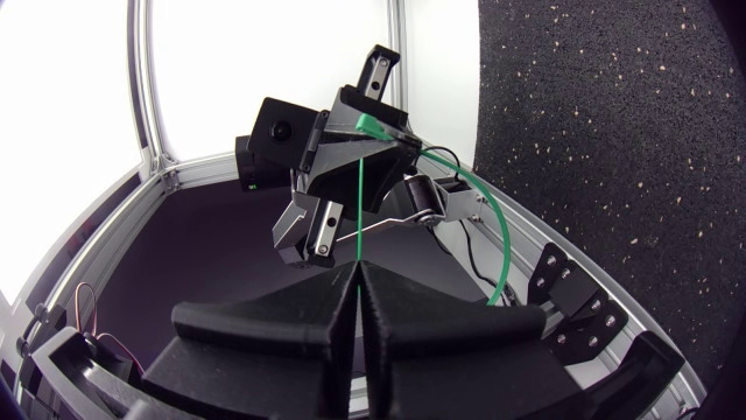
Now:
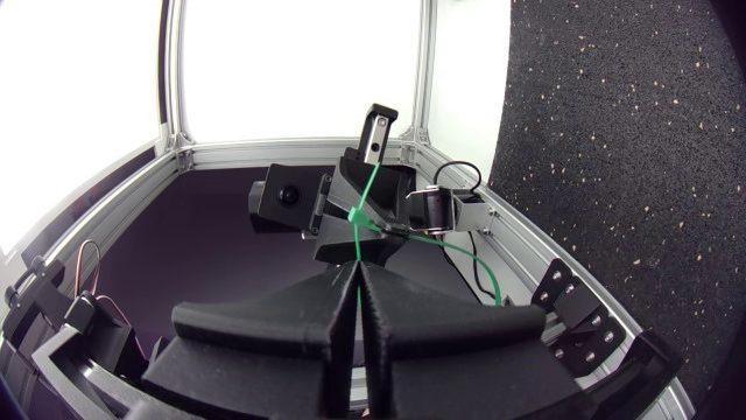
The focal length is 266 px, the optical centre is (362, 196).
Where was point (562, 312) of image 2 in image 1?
[559, 299]
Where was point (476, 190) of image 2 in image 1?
[460, 177]
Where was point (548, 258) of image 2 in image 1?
[541, 242]
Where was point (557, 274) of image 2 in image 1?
[552, 259]
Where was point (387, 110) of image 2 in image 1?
moved
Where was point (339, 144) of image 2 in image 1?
hidden
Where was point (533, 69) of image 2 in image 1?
[506, 46]
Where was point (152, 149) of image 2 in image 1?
[136, 176]
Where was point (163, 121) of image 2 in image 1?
[144, 145]
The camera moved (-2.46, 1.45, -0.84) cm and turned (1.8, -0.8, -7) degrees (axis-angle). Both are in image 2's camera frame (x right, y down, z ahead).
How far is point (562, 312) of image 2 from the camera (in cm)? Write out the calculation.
Match in image 1: (559, 299)
Lens distortion: too large to triangulate
Depth ≈ 21.1 cm
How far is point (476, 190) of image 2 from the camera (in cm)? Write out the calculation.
Match in image 1: (460, 177)
Lens distortion: too large to triangulate
Depth ≈ 48.1 cm
